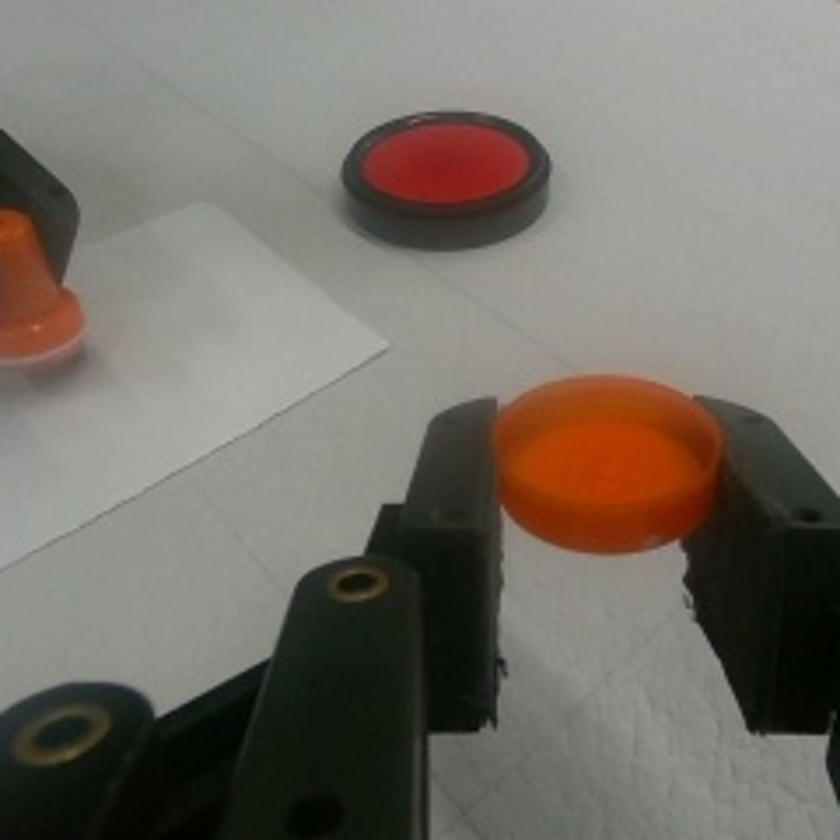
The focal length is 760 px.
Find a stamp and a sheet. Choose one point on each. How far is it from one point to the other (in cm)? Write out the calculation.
Stamp: pixel (19, 288), depth ≈ 17.4 cm
Sheet: pixel (173, 351), depth ≈ 20.6 cm
Difference in the image plane ≈ 2.4 cm
Depth difference = 20.6 − 17.4 = 3.2 cm
Total distance = √(difference in the image plane² + depth difference²) = √(2.4² + 3.2²) = 4.0 cm
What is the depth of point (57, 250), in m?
0.181
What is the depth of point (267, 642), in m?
0.148
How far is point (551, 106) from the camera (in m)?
0.306
